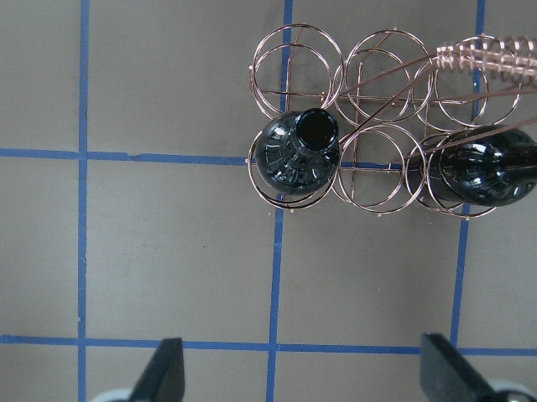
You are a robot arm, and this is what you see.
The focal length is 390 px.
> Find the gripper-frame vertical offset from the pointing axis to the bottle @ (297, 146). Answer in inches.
Up: 3 inches
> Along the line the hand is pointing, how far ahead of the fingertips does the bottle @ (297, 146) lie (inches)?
About 3 inches
